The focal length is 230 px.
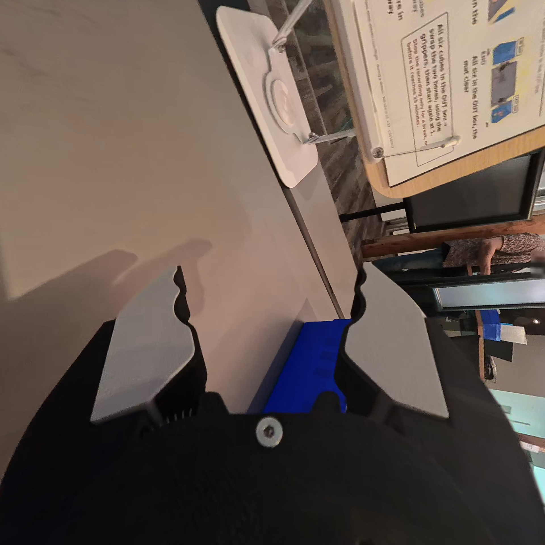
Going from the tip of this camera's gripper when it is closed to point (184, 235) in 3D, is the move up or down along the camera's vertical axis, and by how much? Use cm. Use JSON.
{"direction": "up", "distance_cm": 2.8}

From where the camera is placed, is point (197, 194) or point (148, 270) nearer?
point (148, 270)

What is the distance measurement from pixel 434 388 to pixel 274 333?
0.257m

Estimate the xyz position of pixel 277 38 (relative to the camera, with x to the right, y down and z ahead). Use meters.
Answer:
(0.007, -0.327, 0.320)

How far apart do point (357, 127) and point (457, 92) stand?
0.100 m

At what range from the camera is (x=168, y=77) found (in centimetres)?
21.5

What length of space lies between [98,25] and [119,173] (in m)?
0.110

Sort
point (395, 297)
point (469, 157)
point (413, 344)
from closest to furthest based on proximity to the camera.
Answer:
point (413, 344), point (395, 297), point (469, 157)

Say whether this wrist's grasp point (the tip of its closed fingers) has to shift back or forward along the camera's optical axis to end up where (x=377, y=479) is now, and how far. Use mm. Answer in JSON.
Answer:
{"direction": "back", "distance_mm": 102}

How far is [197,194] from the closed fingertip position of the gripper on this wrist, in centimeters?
13.4

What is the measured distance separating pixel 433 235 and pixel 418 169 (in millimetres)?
2805

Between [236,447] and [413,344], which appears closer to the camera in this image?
[236,447]

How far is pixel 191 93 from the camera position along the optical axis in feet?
0.769

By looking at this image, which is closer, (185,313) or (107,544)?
(107,544)

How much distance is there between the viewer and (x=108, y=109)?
0.173 m

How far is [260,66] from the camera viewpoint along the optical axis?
12.80 inches

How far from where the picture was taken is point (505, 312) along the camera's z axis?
195.18 inches

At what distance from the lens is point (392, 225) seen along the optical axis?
4.463m

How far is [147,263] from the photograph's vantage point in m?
0.187

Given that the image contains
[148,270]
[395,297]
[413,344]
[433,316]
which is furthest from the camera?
[433,316]

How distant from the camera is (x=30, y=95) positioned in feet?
0.459

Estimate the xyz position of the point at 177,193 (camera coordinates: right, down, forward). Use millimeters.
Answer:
(-88, -74, 213)

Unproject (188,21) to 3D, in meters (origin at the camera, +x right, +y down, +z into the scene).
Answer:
(-0.087, -0.260, 0.237)

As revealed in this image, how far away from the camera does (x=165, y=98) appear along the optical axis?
8.30 inches

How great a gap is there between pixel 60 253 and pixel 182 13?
26.9 centimetres

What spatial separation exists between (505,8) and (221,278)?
359 mm

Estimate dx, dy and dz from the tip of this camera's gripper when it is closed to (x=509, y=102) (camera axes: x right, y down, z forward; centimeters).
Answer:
(24.9, -17.2, 9.4)
